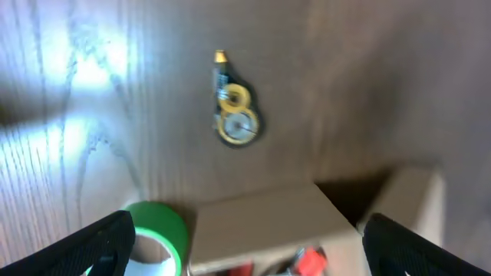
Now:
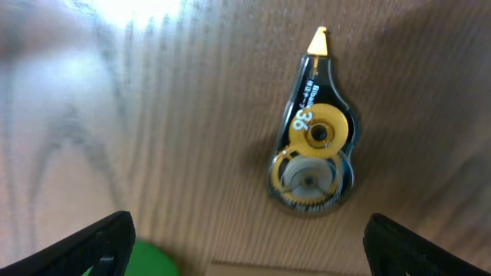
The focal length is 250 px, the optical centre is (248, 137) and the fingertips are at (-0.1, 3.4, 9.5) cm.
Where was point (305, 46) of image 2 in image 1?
[215, 60]
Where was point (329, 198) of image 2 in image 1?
[252, 132]
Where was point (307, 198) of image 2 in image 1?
[241, 136]
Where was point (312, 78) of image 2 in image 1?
[223, 73]
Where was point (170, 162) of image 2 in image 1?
[162, 140]
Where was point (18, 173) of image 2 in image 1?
[68, 175]
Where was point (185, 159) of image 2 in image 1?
[170, 136]
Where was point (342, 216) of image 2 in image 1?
[265, 141]
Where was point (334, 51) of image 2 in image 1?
[230, 59]
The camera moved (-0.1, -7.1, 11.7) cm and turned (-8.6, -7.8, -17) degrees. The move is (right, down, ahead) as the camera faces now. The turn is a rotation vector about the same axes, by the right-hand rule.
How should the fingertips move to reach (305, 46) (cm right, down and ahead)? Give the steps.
Same point in image 1: (215, 60)
Lens distortion: small
With the camera's turn undone = (215, 60) rotated by (8.6, 7.8, 17) degrees = (279, 16)
Disparity in y = 16 - 46 = -30 px
Pixels from centre = 16 - 137 = -121 px
Depth = (focal length · move down - pixels from centre · move ahead) / disparity = (250 · (-7.1) - (-121) · 11.7) / (-30) = (-1775 - (-1415.7)) / (-30) = -359.3 / (-30) = 12.0 cm
Right of the camera = (x - centre x) · depth / focal length = (305 - 248) · 12.0 / 250 = 2.7 cm
Down from the camera = (y - centre y) · depth / focal length = (46 - 137) · 12.0 / 250 = -4.4 cm
From the fingertips = (right, down, depth) - fingertips = (2.7, -4.4, 12.0) - (-0.1, 3.4, 9.5) = (2.8, -7.8, 2.5) cm
Between the fingers? no
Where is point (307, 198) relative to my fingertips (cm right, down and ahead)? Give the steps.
Same point in image 1: (241, 136)
Lens distortion: small
With the camera's turn undone = (241, 136) rotated by (8.6, 7.8, 17) degrees = (281, 102)
Disparity in y = 102 - 198 = -96 px
Pixels from centre = 102 - 137 = -35 px
Depth = (focal length · move down - pixels from centre · move ahead) / disparity = (250 · (-7.1) - (-35) · 11.7) / (-96) = (-1775 - (-409.5)) / (-96) = -1365.5 / (-96) = 14.2 cm
Right of the camera = (x - centre x) · depth / focal length = (307 - 248) · 14.2 / 250 = 3.4 cm
Down from the camera = (y - centre y) · depth / focal length = (198 - 137) · 14.2 / 250 = 3.5 cm
From the fingertips = (right, down, depth) - fingertips = (3.4, 3.5, 14.2) - (-0.1, 3.4, 9.5) = (3.5, 0.1, 4.7) cm
Between the fingers? no
